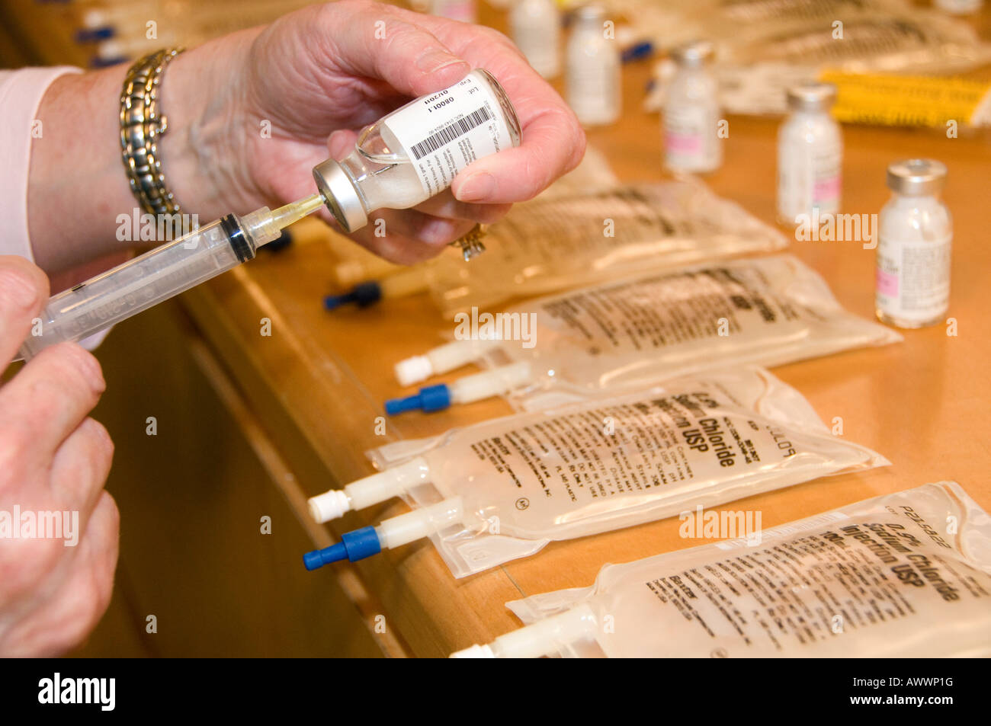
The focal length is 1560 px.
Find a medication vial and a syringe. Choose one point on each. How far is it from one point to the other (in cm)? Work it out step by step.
Medication vial: pixel (418, 149), depth ≈ 42.2 cm
Syringe: pixel (158, 274), depth ≈ 44.7 cm
Difference across the image ≈ 8.2 cm
Depth difference = 44.7 − 42.2 = 2.5 cm
Total distance = √(difference across the image² + depth difference²) = √(8.2² + 2.5²) = 8.6 cm
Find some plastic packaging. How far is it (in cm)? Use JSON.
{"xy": [604, 462], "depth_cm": 43.3}
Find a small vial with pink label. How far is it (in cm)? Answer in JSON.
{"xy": [915, 246], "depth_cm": 48.7}
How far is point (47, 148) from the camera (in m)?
0.530
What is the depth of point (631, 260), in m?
0.561
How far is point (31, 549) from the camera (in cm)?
36.9
